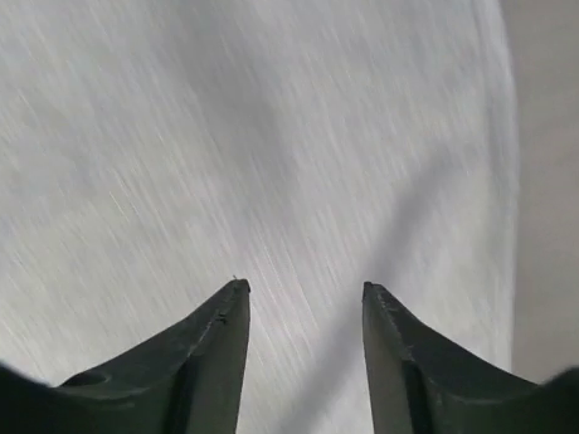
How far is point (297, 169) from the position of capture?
0.224 meters

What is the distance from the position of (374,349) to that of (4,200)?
0.203 meters

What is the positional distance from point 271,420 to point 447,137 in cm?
17.8

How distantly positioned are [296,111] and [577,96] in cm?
12.0

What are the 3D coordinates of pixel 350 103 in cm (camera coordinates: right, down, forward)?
(2.6, -4.9, 21.3)

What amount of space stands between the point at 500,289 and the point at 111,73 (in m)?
0.206

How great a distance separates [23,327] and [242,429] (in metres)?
0.129

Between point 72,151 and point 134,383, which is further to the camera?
point 72,151

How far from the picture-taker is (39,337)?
0.262 m

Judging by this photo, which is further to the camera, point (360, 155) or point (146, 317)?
point (146, 317)

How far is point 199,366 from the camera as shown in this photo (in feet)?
0.274

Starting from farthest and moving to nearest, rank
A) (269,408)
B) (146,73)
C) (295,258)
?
(269,408), (295,258), (146,73)

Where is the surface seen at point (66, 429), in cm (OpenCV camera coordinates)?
(-2.1, 2.0, 4.6)

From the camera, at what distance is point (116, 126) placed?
0.223 metres

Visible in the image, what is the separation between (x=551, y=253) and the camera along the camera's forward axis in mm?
229

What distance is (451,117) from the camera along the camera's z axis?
0.212 meters

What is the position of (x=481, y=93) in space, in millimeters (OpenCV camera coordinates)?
(82, -53, 208)

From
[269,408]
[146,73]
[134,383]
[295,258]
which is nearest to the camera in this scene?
[134,383]

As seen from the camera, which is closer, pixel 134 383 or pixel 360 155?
pixel 134 383

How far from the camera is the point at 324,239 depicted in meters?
0.234

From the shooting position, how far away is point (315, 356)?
0.256 metres

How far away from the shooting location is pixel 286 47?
0.207 meters

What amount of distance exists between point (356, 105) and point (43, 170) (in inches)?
5.74
